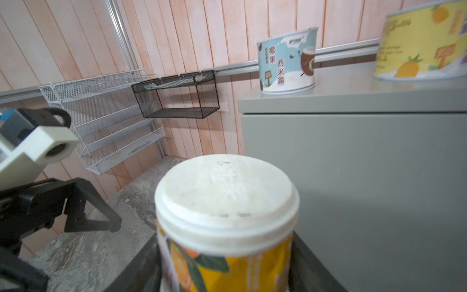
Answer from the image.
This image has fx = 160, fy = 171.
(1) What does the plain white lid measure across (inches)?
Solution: 2.3
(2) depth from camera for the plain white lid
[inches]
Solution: 2.5
